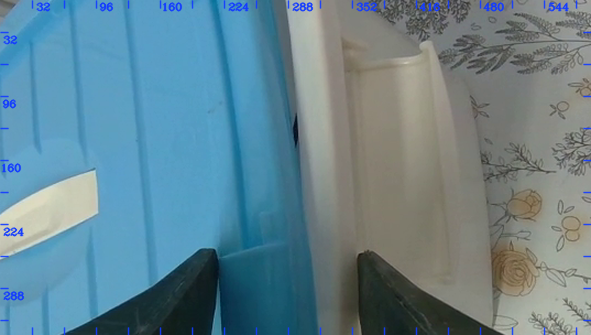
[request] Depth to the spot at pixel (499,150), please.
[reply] about 0.286 m
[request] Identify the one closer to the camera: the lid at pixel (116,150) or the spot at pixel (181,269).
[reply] the spot at pixel (181,269)
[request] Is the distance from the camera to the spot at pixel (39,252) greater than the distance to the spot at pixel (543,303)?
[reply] no
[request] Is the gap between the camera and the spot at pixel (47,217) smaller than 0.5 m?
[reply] yes
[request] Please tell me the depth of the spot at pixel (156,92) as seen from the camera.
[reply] about 0.178 m
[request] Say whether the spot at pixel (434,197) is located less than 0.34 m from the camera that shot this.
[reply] yes
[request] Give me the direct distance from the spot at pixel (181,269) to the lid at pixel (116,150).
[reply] about 0.090 m
